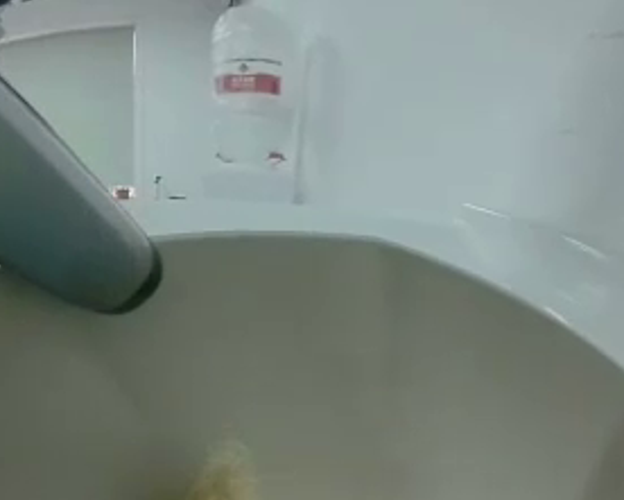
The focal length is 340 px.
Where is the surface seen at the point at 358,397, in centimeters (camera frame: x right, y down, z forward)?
(1.8, 4.9, 11.3)

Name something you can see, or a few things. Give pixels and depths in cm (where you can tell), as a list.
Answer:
- pan [451, 388]
- wall bottle [252, 82]: 100.7 cm

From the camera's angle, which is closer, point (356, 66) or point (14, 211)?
point (14, 211)

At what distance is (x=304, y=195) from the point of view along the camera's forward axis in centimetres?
108.2

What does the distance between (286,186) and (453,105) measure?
66.4 centimetres

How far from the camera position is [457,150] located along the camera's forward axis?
471 millimetres

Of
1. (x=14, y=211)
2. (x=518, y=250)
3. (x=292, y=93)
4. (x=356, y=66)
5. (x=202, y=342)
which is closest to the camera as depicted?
(x=14, y=211)

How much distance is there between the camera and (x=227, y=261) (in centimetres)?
10.4

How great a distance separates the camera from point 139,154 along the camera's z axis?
3.363 metres

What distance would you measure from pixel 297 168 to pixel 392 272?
103.1 cm

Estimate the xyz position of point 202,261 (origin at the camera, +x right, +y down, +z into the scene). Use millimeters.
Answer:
(-32, 2, 100)

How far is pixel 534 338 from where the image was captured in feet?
0.409

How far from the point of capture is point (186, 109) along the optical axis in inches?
132.22

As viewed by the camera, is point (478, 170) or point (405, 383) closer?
point (405, 383)

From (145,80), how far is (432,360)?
3945 mm

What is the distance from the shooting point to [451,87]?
49.1 centimetres

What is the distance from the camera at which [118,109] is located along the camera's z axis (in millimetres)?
3308

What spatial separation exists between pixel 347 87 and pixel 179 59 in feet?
10.348
